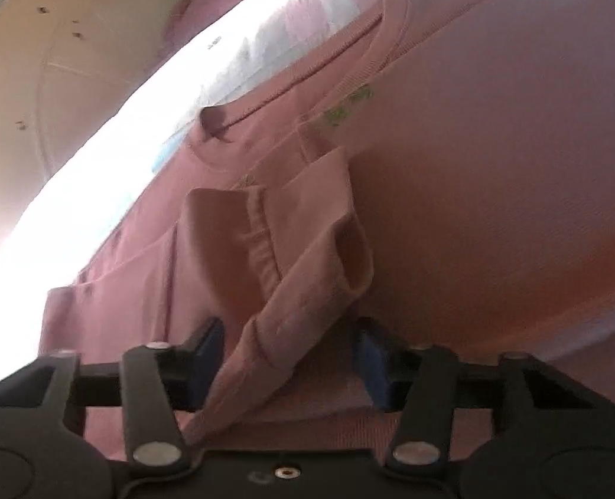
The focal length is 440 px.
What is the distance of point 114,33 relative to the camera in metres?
1.293

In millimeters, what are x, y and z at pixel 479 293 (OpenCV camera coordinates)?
(64, 17, 154)

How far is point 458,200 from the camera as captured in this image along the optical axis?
6.76 inches

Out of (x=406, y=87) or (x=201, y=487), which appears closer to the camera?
(x=201, y=487)

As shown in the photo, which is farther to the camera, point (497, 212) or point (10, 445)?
point (497, 212)

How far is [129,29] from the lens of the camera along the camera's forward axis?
1.367 m

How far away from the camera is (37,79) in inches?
37.70

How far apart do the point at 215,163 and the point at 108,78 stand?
1155mm

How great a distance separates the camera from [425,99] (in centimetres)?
20.3

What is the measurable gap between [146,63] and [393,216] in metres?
1.488

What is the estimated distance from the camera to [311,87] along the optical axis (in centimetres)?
27.0

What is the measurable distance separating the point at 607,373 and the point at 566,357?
0.63 inches

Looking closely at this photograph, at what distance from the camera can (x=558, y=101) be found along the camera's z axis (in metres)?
0.154

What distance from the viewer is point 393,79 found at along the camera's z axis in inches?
8.72

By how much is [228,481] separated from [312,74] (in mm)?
266

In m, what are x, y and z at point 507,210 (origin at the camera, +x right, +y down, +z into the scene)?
(0.077, -0.014, 0.156)

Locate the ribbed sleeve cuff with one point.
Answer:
[299, 249]

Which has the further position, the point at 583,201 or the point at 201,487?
the point at 583,201
